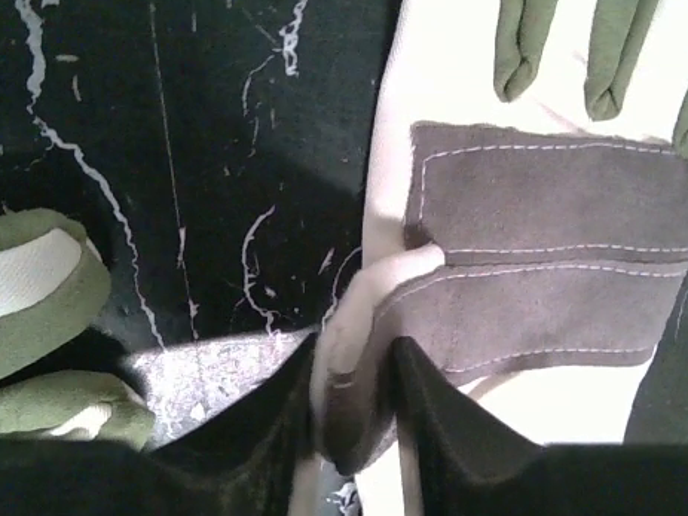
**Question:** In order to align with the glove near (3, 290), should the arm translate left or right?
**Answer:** left

